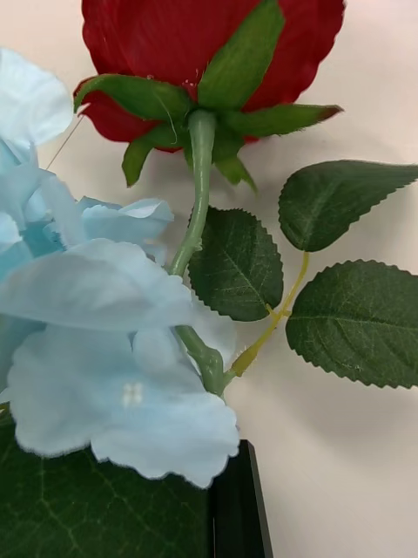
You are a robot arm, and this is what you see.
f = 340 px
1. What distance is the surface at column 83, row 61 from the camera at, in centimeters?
It's roughly 18.2 centimeters from the lens.
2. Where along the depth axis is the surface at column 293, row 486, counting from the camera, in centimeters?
Maybe 13.8 centimeters.
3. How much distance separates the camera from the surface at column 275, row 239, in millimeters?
Roughly 152 millimeters.
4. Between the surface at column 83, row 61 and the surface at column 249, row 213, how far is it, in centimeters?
Straight line: 12.5 centimeters.
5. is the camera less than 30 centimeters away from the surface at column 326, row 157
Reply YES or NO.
YES.
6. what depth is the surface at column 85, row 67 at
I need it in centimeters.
The camera is 18.1 centimeters from the surface at column 85, row 67.
